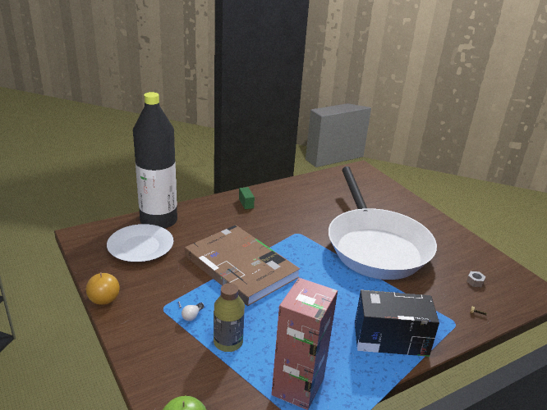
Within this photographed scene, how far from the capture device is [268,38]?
7.641 ft

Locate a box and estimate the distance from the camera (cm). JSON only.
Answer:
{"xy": [303, 342], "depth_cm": 80.8}

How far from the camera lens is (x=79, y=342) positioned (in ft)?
7.140

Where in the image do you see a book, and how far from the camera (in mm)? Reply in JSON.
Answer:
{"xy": [242, 263], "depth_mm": 1153}

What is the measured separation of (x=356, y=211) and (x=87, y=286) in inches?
25.06

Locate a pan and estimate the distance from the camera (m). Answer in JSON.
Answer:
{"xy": [379, 239], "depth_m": 1.295}

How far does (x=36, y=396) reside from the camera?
76.54 inches

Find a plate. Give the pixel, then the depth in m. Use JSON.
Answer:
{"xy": [140, 243], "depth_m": 1.228}

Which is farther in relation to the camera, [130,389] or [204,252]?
[204,252]

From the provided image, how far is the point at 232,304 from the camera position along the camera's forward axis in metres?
0.927

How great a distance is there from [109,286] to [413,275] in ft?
2.071

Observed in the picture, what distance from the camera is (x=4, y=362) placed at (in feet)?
6.785

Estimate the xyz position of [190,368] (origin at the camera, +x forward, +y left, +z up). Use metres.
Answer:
(0.934, 0.142, -0.278)

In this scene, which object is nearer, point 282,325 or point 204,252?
point 282,325

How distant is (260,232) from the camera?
51.19 inches

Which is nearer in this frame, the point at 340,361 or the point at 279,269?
the point at 340,361

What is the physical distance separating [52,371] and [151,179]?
120.6 centimetres

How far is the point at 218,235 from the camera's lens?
123.5 cm

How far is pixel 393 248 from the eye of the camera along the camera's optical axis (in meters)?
1.269

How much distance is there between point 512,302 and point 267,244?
1.741 feet

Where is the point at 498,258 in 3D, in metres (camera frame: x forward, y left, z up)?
(1.267, -0.514, -0.123)
